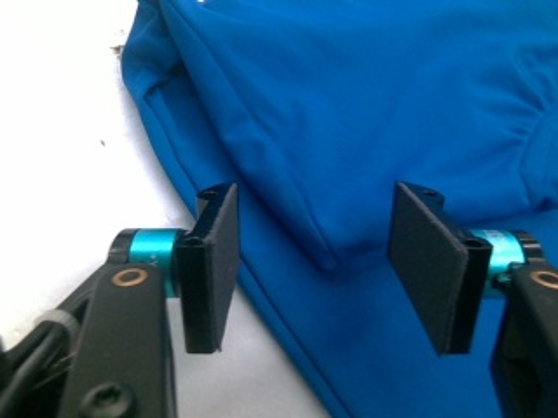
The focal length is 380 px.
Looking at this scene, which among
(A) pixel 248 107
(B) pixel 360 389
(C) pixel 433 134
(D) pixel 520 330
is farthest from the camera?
(C) pixel 433 134

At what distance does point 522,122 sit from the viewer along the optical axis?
17.3 centimetres

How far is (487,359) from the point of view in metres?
0.10

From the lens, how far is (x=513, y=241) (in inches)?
3.08

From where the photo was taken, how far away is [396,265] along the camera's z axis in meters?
0.11

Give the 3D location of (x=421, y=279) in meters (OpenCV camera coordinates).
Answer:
(0.033, 0.016, 0.086)

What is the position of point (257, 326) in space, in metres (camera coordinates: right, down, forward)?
(-0.006, 0.034, 0.109)

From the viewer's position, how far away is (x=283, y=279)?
0.380 ft

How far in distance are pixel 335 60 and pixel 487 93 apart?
7.9cm

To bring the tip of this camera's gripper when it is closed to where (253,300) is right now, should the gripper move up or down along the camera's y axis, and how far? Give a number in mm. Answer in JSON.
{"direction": "down", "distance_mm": 25}

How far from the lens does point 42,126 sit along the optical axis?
124 millimetres

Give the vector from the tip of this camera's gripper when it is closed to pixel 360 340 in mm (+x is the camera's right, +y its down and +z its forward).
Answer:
(13, 37, 1)

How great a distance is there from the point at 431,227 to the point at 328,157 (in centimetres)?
6.1

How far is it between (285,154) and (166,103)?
0.153ft

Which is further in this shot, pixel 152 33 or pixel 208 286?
pixel 152 33

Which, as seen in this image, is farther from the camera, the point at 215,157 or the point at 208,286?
the point at 215,157

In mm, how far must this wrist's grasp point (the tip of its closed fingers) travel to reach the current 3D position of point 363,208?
23

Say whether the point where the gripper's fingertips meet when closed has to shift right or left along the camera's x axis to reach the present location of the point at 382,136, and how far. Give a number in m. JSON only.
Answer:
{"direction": "right", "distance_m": 0.030}

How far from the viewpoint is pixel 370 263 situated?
0.410 ft

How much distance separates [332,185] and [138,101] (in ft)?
0.24

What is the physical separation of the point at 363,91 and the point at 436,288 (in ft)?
0.33

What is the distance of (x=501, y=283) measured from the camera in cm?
7.4

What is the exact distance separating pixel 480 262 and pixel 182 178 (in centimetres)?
9.0

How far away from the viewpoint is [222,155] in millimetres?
131

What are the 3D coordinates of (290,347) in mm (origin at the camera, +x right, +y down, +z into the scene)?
(3, 39, 106)

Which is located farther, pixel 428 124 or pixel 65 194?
pixel 428 124

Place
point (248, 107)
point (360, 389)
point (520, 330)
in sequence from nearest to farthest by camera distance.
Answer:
point (520, 330) → point (360, 389) → point (248, 107)
